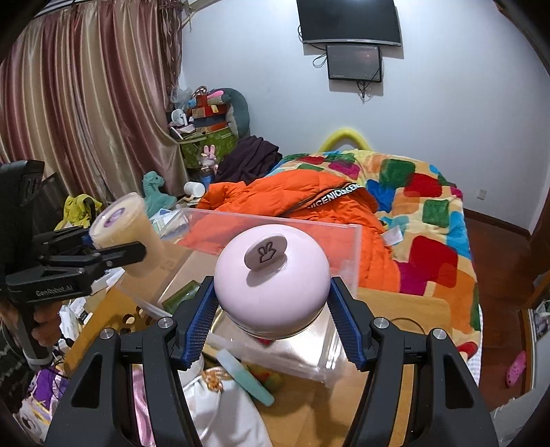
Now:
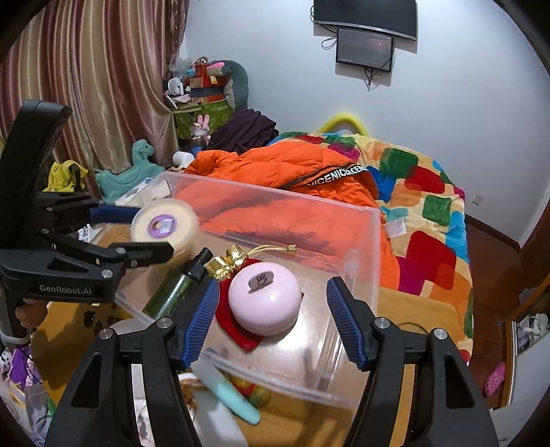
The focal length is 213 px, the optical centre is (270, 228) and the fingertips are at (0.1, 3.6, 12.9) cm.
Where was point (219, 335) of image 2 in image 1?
[235, 333]
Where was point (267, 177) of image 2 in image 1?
[270, 205]
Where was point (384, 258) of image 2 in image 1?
[382, 265]
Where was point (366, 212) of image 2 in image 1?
[351, 228]
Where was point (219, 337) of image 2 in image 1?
[236, 335]
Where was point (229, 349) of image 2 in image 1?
[246, 345]
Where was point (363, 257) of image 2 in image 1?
[355, 265]
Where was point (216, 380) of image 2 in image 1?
[238, 369]
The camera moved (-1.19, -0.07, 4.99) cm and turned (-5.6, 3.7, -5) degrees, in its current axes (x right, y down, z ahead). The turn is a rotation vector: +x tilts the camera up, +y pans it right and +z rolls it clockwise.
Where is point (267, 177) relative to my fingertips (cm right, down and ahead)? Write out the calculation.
In image 1: (270, 205)
Lens distortion: small
Corrected for the turn = (270, 205) rotated by (5.6, -3.7, 5) degrees = (259, 183)
Disparity in x = 259 - 267 = -8 px, too small to triangulate
Estimated depth ≈ 31.9 cm
Right of the camera ≈ -0.5 cm
Down from the camera ≈ -7.8 cm
From the fingertips = (right, down, depth) - fingertips = (-0.5, -7.8, 31.9) - (0.1, 3.6, 12.9) = (-0.6, -11.4, 19.0) cm
Would the fingertips close on that exact spot? no
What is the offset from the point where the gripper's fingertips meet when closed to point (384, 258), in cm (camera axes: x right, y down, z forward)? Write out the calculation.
In image 1: (382, 265)
Lens distortion: noticeable, but triangulation still works here
Corrected for the turn = (382, 265) rotated by (5.6, -3.7, 5) degrees = (361, 252)
Disparity in x = 361 - 384 = -23 px
Pixels from centre = 361 - 270 = 91 px
Depth = (focal length · move right - pixels from centre · move ahead) / disparity = (213 · (-1.19) - 91 · 4.99) / (-23) = (-253.47 - 454.09) / (-23) = -707.56 / (-23) = 30.8 cm
Right of the camera ≈ 18.5 cm
Down from the camera ≈ 4.9 cm
From the fingertips = (right, down, depth) - fingertips = (18.5, 4.9, 30.8) - (0.1, 3.6, 12.9) = (18.4, 1.3, 17.9) cm
Would the fingertips close on that exact spot? no
